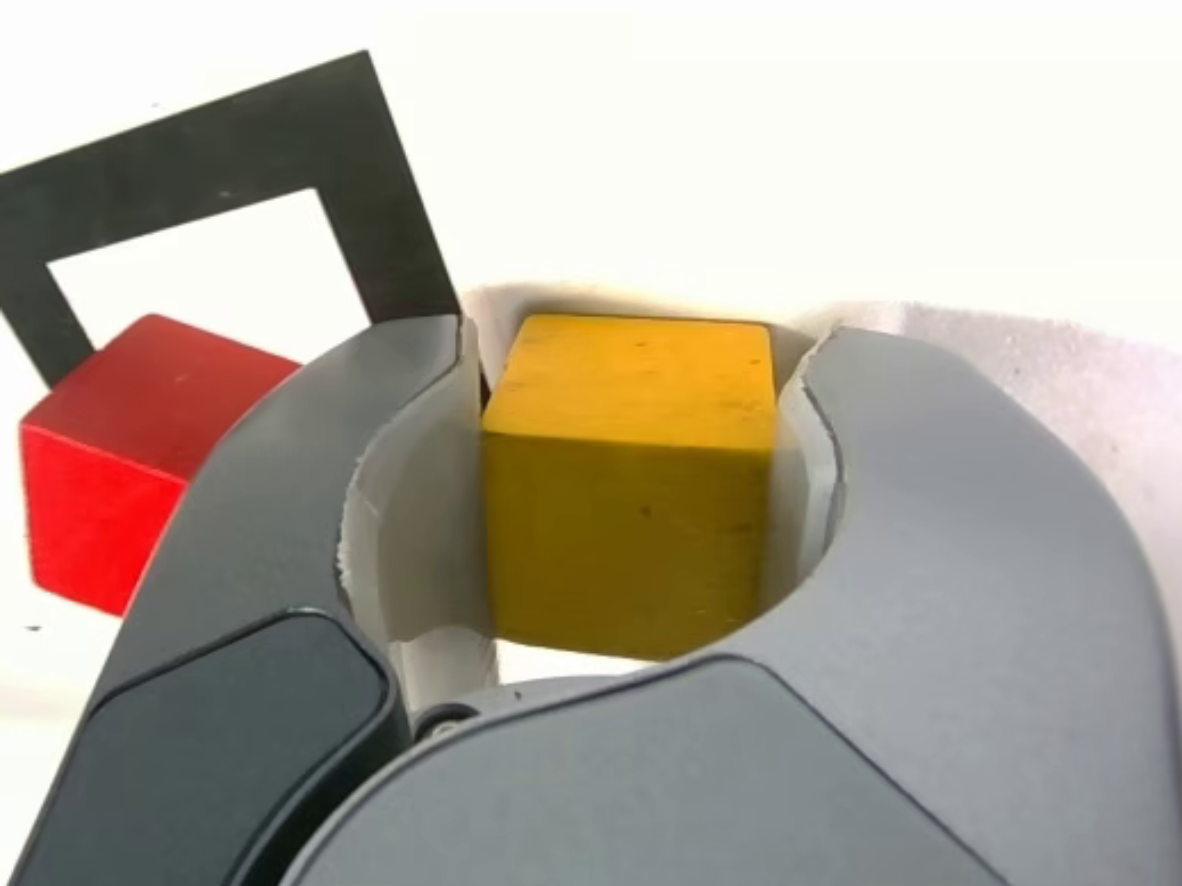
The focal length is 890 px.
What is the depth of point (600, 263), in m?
0.15
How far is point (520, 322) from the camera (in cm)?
15.7
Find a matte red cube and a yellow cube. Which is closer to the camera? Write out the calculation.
Matte red cube: at (115, 445), depth ~ 14.2 cm
Yellow cube: at (627, 427), depth ~ 11.6 cm
Compare the depths: 11.6 < 14.2
Closer to the camera: yellow cube
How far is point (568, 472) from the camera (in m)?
0.12
